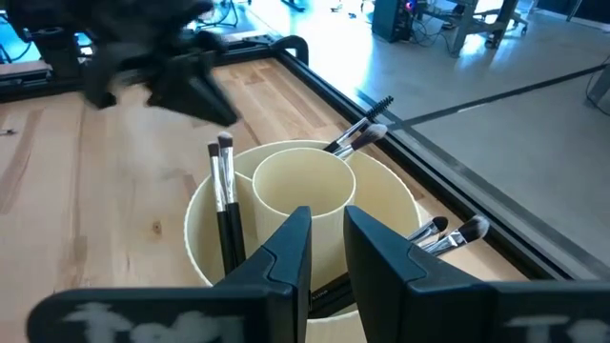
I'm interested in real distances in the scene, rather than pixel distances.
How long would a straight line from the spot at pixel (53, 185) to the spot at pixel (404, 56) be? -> 10.0 ft
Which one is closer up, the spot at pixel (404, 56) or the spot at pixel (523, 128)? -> the spot at pixel (523, 128)
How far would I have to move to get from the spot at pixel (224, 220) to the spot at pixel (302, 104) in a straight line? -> 1.1 ft
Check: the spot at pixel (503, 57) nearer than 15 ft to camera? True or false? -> true
